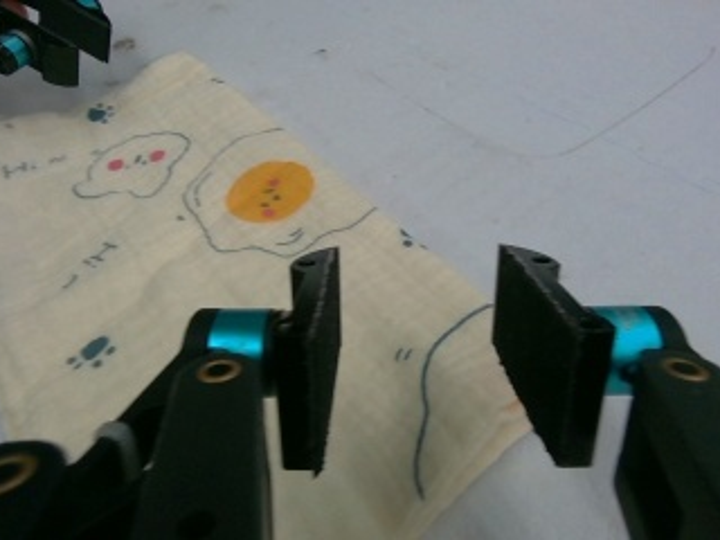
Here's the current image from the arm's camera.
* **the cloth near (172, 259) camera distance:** 20.0 cm
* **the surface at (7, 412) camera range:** 16.7 cm
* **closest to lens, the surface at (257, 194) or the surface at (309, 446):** the surface at (309, 446)
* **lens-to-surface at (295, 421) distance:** 7.4 cm
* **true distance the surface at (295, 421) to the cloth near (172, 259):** 14.5 cm
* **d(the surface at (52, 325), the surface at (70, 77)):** 14.1 cm
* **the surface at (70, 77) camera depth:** 25.4 cm
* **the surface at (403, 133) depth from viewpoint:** 23.3 cm
